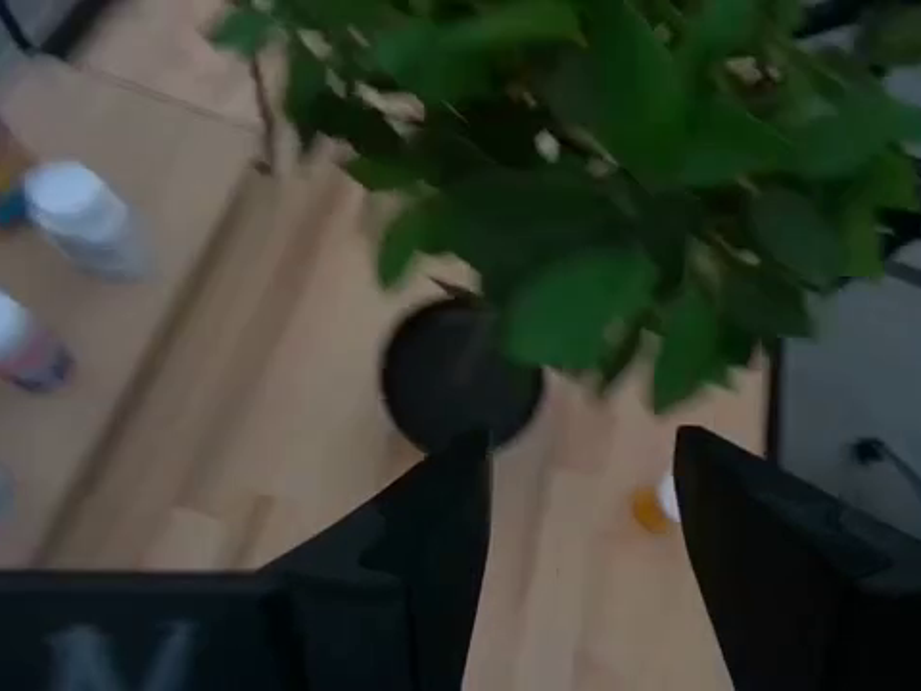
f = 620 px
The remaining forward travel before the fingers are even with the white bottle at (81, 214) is 300 millimeters.
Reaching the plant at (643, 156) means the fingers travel 16 millimeters to the right, 48 millimeters up and 63 millimeters forward.
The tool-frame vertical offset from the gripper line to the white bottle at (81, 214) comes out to 4 millimeters up.
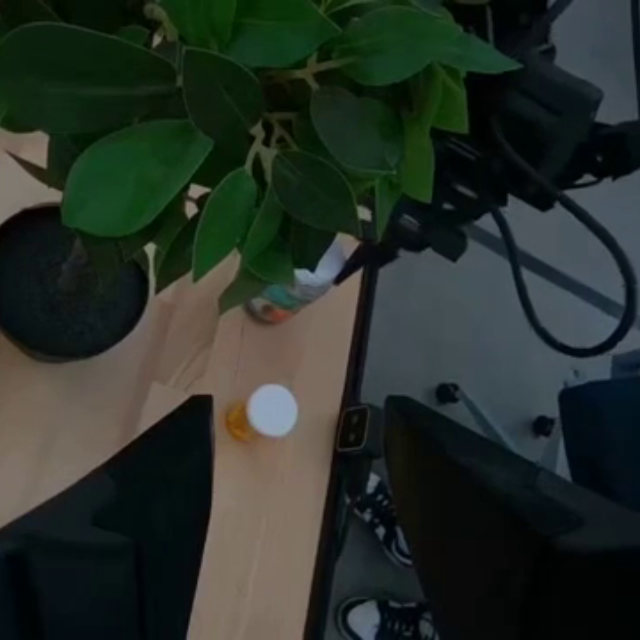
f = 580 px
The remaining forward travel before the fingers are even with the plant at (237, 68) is 55 millimeters.
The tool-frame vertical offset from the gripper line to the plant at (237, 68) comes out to 66 millimeters up.
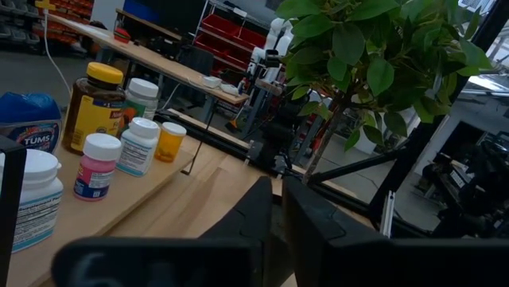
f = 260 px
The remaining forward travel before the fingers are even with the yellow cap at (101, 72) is 284 millimeters.
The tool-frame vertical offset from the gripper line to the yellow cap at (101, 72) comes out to 30 millimeters up.
